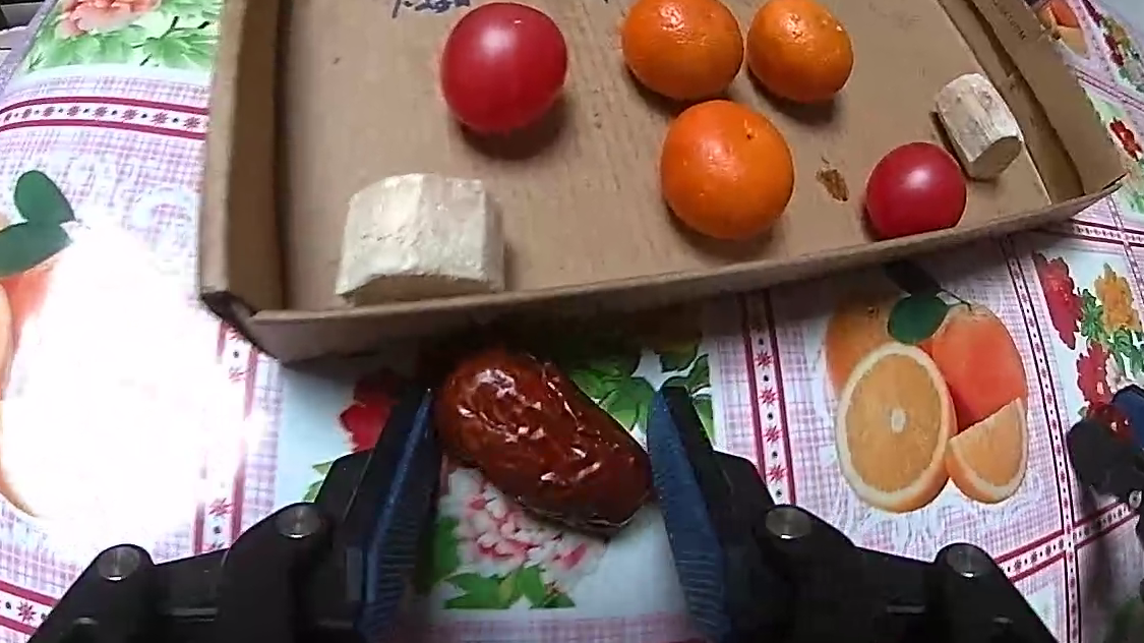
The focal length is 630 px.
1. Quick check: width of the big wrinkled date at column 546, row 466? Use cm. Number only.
2.4
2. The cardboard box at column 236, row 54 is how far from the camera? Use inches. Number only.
4.3
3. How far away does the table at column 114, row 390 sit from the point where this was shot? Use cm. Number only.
10.9
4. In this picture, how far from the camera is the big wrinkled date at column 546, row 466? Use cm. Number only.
10.5
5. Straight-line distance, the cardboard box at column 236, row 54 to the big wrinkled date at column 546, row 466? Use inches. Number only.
3.8
